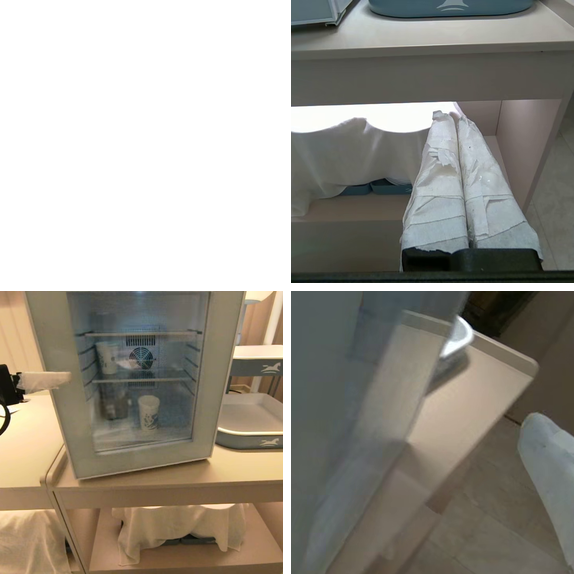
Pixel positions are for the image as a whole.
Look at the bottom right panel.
Ranking the spot at pixel x=501, y=491 and the spot at pixel x=426, y=563 by distance from the camera, which comes out farther?
The spot at pixel x=501, y=491 lies farther out.
Is the gap between the camera and the spot at pixel x=466, y=499 smaller than 2.5 m?
yes
depth check: the spot at pixel x=425, y=565 beyond the spot at pixel x=490, y=356?
yes
From this vantage point, how far off is the spot at pixel x=422, y=567?
I'd say 1.47 m.
How much distance separates the camera from the spot at pixel x=511, y=572?
I'd say 1.61 m.
